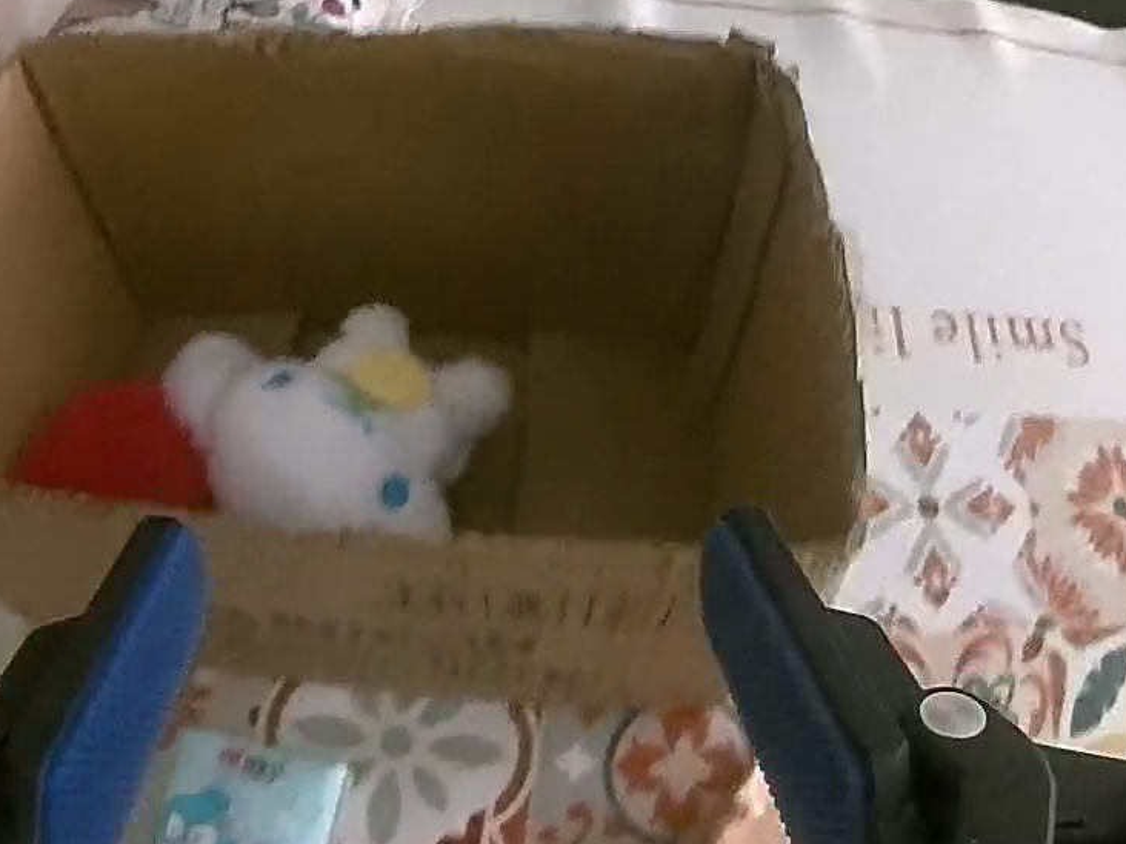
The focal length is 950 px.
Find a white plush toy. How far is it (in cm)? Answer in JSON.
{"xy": [360, 434], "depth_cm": 27.2}
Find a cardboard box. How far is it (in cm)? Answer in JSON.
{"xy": [591, 212], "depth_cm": 30.4}
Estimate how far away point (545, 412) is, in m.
0.346
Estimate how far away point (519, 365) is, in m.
0.359
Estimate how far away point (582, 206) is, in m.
0.303
